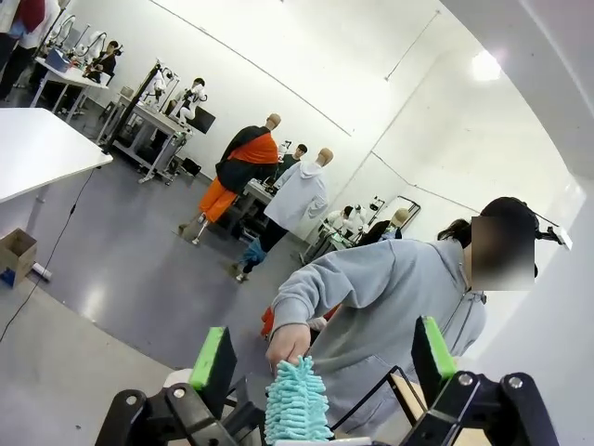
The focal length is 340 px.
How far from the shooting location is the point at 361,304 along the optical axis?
0.771 meters

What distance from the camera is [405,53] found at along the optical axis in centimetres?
535.2

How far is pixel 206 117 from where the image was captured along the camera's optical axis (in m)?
4.349

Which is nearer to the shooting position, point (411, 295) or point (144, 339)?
point (411, 295)

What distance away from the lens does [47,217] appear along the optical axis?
2042mm

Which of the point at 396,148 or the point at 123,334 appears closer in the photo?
the point at 123,334

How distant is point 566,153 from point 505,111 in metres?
3.232

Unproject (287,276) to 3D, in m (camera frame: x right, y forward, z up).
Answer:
(-0.136, 4.351, -0.626)

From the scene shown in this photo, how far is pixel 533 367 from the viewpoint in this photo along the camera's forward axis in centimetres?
204.5

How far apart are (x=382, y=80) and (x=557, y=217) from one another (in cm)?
435.6

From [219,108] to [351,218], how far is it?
2820mm

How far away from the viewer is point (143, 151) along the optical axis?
417.1 cm

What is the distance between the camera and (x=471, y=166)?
466.0 centimetres

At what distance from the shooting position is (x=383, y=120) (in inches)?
224.21

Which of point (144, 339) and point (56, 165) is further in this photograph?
point (144, 339)

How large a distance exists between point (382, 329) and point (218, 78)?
5341mm

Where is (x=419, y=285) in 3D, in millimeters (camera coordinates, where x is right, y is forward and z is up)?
(304, 792, -143)

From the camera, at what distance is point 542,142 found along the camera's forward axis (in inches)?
135.40

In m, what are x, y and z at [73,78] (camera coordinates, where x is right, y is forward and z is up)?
(-2.212, 2.569, 1.478)

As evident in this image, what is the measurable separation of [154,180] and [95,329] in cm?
283.7

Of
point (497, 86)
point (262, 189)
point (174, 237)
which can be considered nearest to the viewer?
point (174, 237)

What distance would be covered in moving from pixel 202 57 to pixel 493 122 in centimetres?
490.1

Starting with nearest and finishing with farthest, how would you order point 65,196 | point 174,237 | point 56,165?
point 56,165, point 65,196, point 174,237
